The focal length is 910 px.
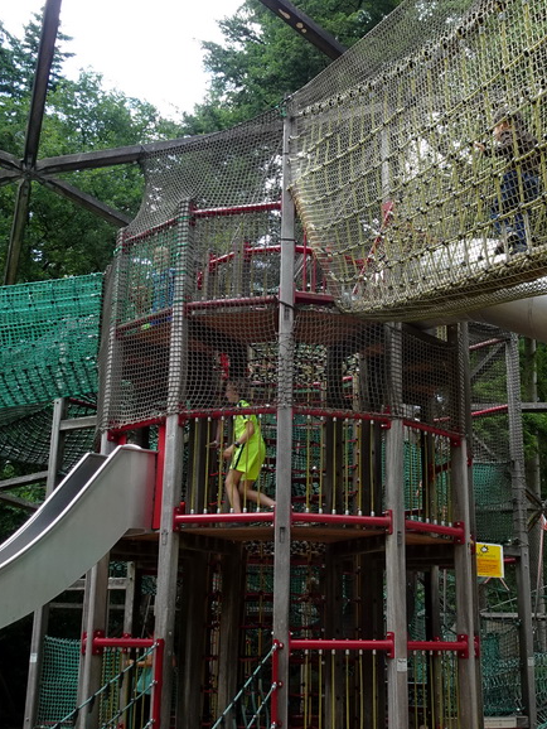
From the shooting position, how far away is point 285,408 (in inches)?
264

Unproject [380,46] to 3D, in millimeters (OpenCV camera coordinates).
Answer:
(729, -2170, 6181)

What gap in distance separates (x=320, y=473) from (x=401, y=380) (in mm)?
1000

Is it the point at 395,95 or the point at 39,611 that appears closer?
the point at 395,95

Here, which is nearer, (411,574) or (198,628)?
(198,628)

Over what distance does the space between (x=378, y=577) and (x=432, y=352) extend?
7.55ft

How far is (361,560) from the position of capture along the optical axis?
27.4 feet

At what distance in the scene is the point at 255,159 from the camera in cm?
764

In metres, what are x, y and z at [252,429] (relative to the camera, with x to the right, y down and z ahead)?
(-0.16, 0.50, 7.06)

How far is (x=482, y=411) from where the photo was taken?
414 inches

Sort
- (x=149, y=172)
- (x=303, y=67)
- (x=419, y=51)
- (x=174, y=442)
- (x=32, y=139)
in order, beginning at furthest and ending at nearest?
(x=303, y=67) > (x=32, y=139) > (x=149, y=172) > (x=174, y=442) > (x=419, y=51)

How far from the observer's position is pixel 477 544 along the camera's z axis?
889 centimetres

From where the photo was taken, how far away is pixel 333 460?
7.04m

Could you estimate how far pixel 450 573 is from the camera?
1339cm

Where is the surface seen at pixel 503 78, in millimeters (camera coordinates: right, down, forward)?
(1258, -1560, 4911)

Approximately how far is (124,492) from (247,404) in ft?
3.81

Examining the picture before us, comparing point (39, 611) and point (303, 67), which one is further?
point (303, 67)

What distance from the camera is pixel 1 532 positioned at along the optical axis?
57.8ft

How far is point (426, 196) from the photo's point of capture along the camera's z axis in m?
5.73

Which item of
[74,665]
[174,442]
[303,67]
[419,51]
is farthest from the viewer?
[303,67]

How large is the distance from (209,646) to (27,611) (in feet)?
13.1

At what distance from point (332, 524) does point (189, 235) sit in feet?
8.51

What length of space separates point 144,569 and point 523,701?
14.1 feet
